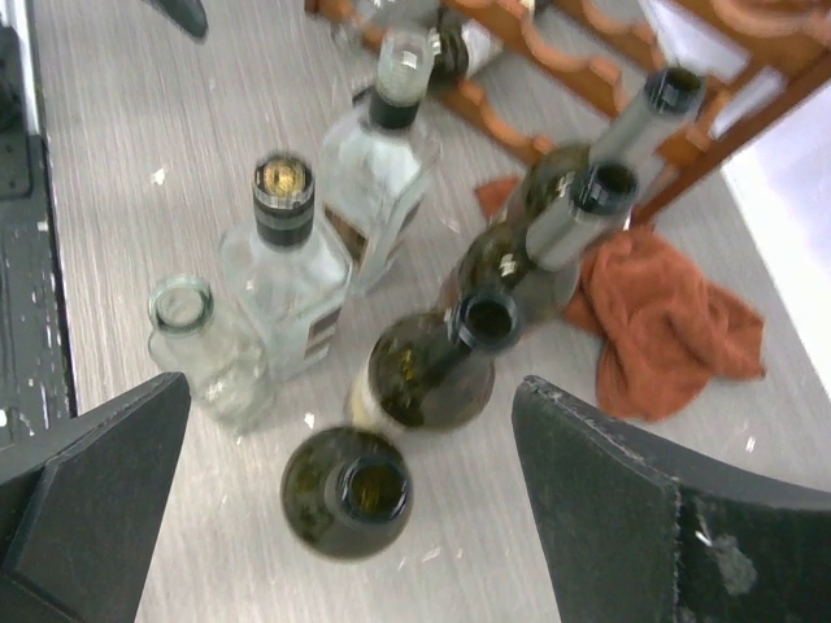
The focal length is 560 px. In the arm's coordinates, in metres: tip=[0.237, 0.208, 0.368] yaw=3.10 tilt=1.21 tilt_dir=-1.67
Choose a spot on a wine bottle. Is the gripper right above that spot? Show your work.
Wine bottle: at (346, 489)
Spot straight below the gripper: (305, 453)
Gap right in the picture ≈ 0.009 m
Gap up in the picture ≈ -0.024 m
Picture right, in the arm's axes = (cos(yaw), sin(yaw)) = (cos(3.10), sin(3.10)) = (-0.999, 0.042)
Picture up, in the arm's axes = (-sin(yaw), cos(yaw)) = (-0.042, -0.999)
Move = gap right × picture right + gap up × picture up = 0.009 × (-0.999, 0.042) + (-0.024) × (-0.042, -0.999) = (-0.008, 0.024) m
Goal = tip + move = (0.237, 0.208) + (-0.008, 0.024) = (0.229, 0.232) m
Distance to move = √((-0.008)² + 0.024²) = 0.025 m
Lined up (within 0.02 m)? 0.025 ≥ 0.02, so no
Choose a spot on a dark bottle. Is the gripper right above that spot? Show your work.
Dark bottle: at (522, 256)
Spot straight below the gripper: (305, 453)
Gap right in the picture ≈ 0.121 m
Gap up in the picture ≈ 0.111 m
Picture right, in the arm's axes = (cos(yaw), sin(yaw)) = (cos(3.10), sin(3.10)) = (-0.999, 0.042)
Picture up, in the arm's axes = (-sin(yaw), cos(yaw)) = (-0.042, -0.999)
Move = gap right × picture right + gap up × picture up = 0.121 × (-0.999, 0.042) + 0.111 × (-0.042, -0.999) = (-0.126, -0.106) m
Goal = tip + move = (0.237, 0.208) + (-0.126, -0.106) = (0.111, 0.102) m
Distance to move = √((-0.126)² + (-0.106)²) = 0.165 m
Lined up (within 0.02 m)? 0.165 ≥ 0.02, so no
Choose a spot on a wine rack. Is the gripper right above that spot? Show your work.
Wine rack: at (801, 38)
Spot straight below the gripper: (305, 453)
Gap right in the picture ≈ 0.295 m
Gap up in the picture ≈ 0.246 m
Picture right, in the arm's axes = (cos(yaw), sin(yaw)) = (cos(3.10), sin(3.10)) = (-0.999, 0.042)
Picture up, in the arm's axes = (-sin(yaw), cos(yaw)) = (-0.042, -0.999)
Move = gap right × picture right + gap up × picture up = 0.295 × (-0.999, 0.042) + 0.246 × (-0.042, -0.999) = (-0.305, -0.233) m
Goal = tip + move = (0.237, 0.208) + (-0.305, -0.233) = (-0.068, -0.025) m
Distance to move = √((-0.305)² + (-0.233)²) = 0.384 m
Lined up (within 0.02 m)? 0.384 ≥ 0.02, so no
